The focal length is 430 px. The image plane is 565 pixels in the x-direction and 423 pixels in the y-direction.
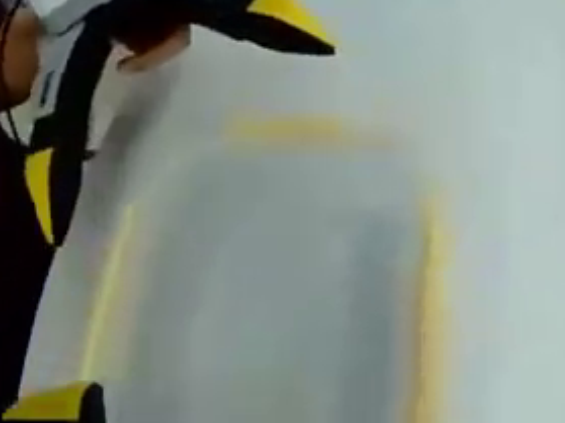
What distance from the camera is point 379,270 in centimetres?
23.5

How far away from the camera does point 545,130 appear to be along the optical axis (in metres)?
0.246

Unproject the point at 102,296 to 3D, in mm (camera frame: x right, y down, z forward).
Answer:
(-129, 59, 280)

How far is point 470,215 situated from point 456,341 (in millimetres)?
76

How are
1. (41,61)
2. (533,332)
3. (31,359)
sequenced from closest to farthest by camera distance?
1. (533,332)
2. (41,61)
3. (31,359)

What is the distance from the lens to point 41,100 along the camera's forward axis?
0.679ft

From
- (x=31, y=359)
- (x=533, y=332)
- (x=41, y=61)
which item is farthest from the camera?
(x=31, y=359)

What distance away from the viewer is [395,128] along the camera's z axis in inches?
10.97

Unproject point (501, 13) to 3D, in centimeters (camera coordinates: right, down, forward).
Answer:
(18.7, -17.8, 31.3)

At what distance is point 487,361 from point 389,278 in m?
0.071

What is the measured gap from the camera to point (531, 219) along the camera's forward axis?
0.724 ft

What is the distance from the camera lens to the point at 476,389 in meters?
0.187

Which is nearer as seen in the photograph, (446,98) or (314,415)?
(314,415)

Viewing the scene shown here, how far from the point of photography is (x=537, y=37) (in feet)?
0.949

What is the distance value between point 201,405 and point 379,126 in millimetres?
212

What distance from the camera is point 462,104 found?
10.82 inches

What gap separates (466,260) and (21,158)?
1.435 feet

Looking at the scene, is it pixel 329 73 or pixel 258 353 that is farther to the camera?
pixel 329 73

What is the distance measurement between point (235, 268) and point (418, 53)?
8.43 inches

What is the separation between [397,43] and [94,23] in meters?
0.232

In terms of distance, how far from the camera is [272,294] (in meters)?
0.246

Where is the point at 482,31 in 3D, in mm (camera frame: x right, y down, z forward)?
(163, -152, 306)

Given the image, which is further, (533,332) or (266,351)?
(266,351)
